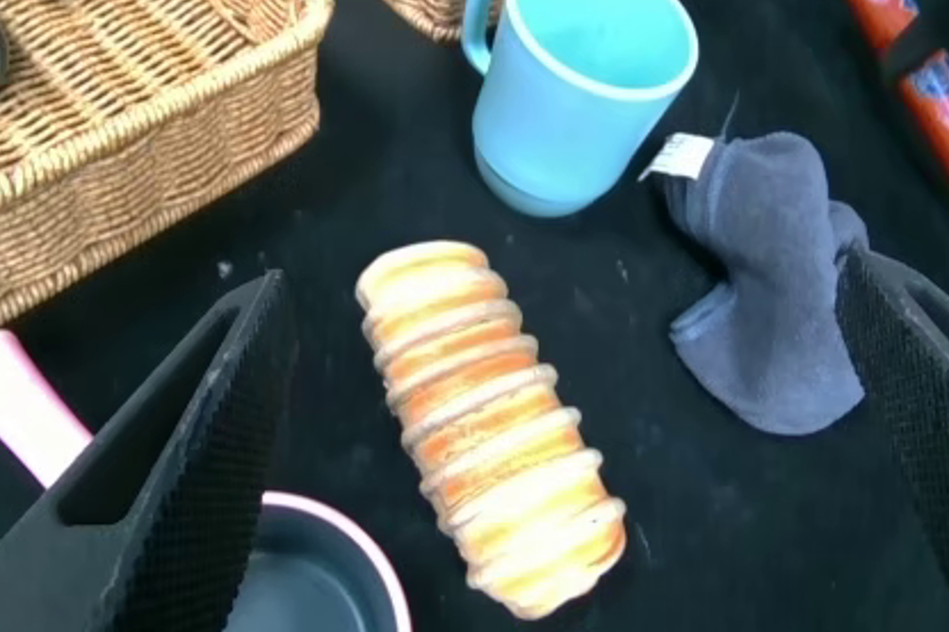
With respect to the cloth @ (756, 336), is the striped bread roll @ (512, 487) on the right or the left as seen in the photo? Answer in JSON.
=> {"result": "left"}
From the camera's view, to reach the cup, which way must the cloth @ (756, 336) travel horizontally? Answer in JSON.
=> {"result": "left"}
relative to the striped bread roll, is the cup down or up in the photo
Answer in JSON.
=> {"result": "up"}
The striped bread roll wider than 3 centimetres? Answer in JSON.
=> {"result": true}
in the photo, does the striped bread roll have to go down or up to get to the cloth @ (756, 336)? Answer in JSON.
=> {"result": "up"}
